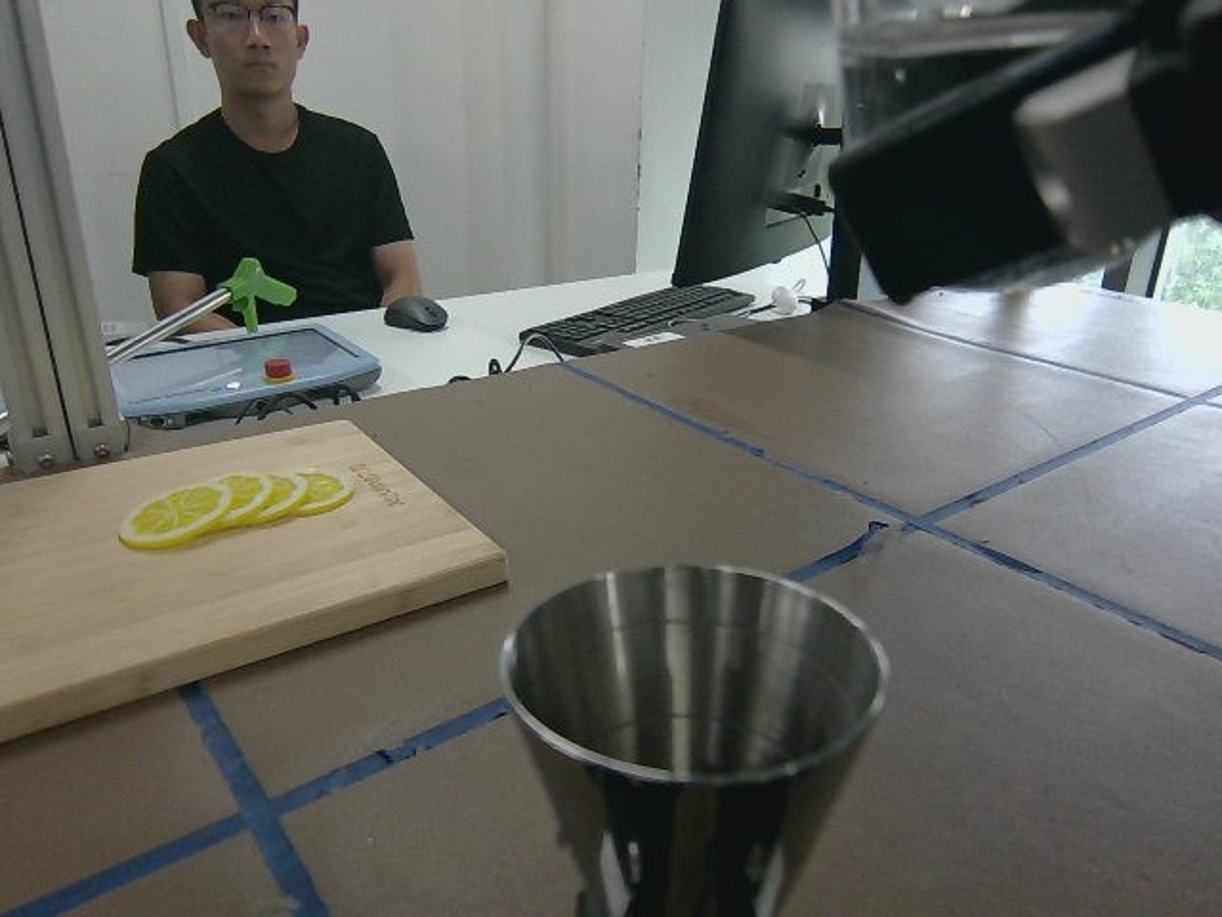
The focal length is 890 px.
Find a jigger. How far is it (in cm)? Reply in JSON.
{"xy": [697, 705], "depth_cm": 14.6}
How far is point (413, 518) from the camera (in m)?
0.495
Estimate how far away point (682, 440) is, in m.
0.661
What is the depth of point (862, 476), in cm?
60.4
